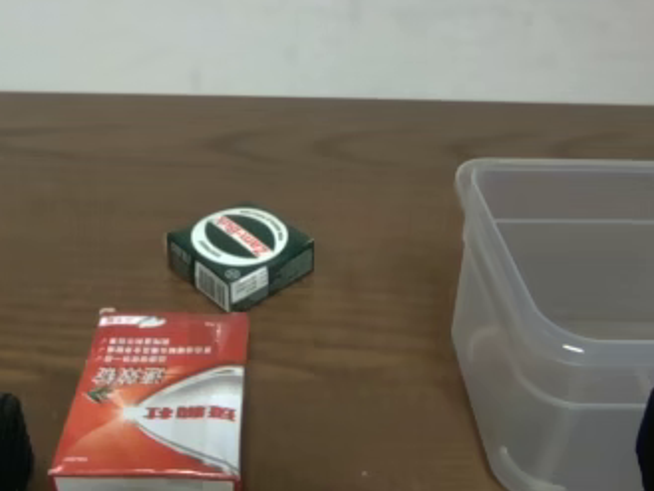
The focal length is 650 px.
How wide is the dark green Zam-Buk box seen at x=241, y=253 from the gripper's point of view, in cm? 6.8
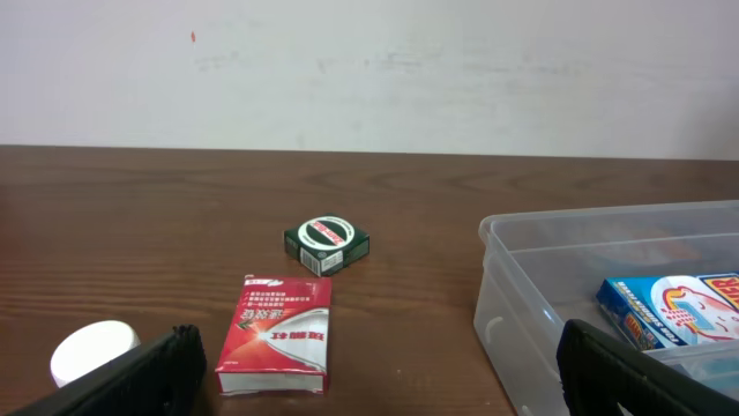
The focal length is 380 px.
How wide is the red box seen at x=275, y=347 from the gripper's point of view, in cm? 6.9
